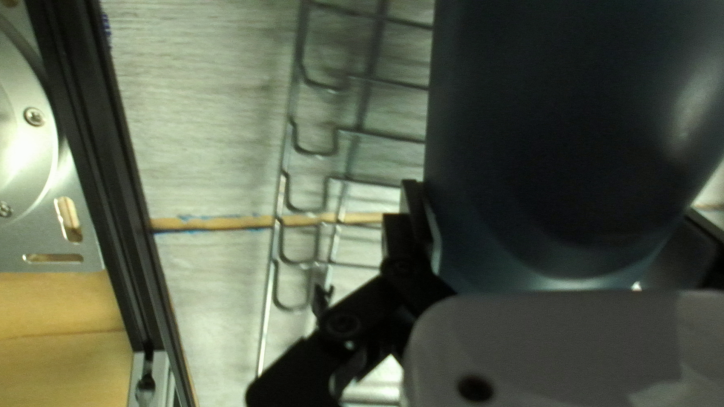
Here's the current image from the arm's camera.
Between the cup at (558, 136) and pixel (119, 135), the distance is 20 centimetres.
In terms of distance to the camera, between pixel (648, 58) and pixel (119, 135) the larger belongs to pixel (119, 135).
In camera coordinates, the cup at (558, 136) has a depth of 10 centimetres.
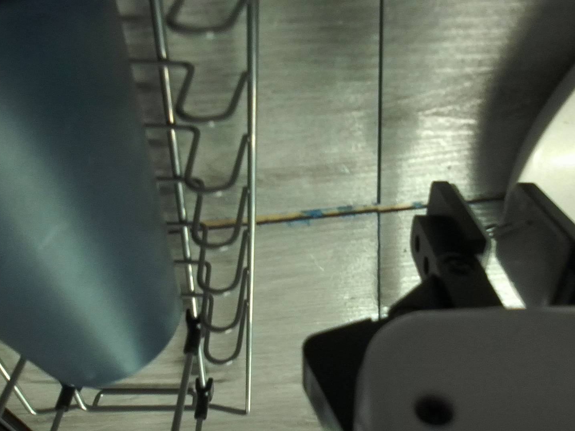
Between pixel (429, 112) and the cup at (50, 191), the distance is 17 centimetres.
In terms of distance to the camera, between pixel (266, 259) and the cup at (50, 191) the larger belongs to pixel (266, 259).
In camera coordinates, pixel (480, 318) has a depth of 8 centimetres.
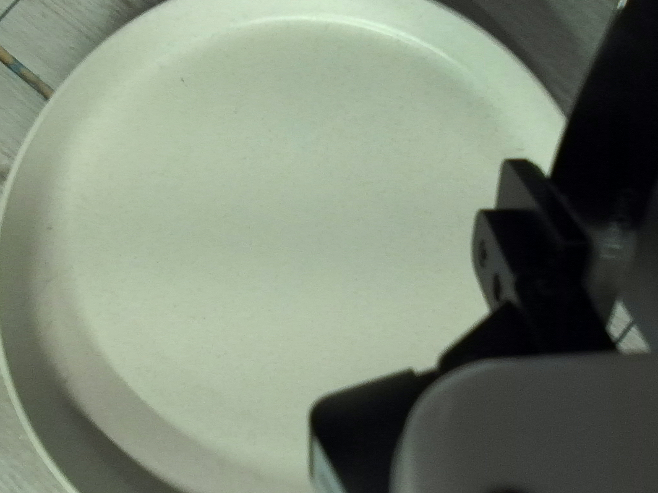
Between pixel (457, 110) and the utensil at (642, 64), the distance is 17 centimetres.
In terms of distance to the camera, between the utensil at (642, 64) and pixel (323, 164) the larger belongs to pixel (323, 164).
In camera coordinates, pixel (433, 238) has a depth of 29 centimetres.
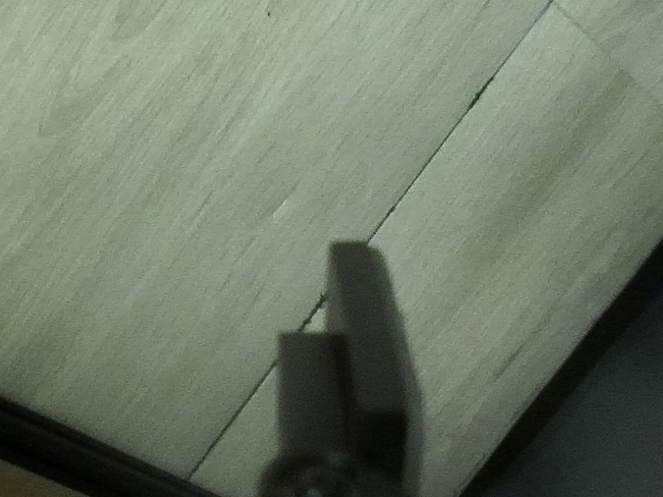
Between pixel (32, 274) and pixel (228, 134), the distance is 11 centimetres.
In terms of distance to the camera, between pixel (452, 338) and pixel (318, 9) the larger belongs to pixel (452, 338).
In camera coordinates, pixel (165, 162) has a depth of 48 centimetres.
